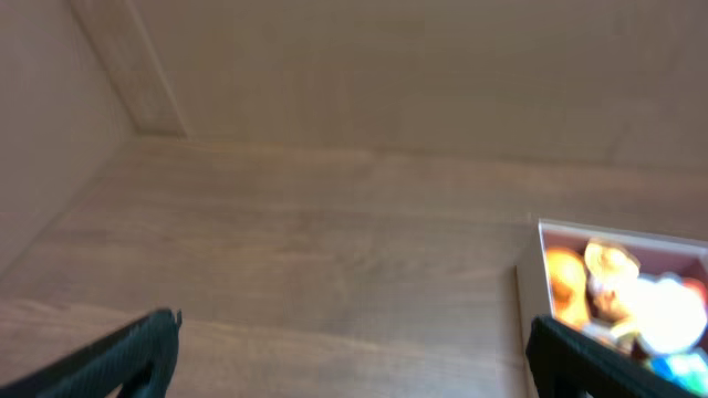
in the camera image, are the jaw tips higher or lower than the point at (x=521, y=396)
higher
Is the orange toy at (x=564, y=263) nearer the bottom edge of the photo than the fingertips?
no
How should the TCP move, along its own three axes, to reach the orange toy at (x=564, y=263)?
right by 257 mm, then down by 192 mm, then forward by 291 mm
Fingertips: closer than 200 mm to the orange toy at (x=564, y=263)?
no
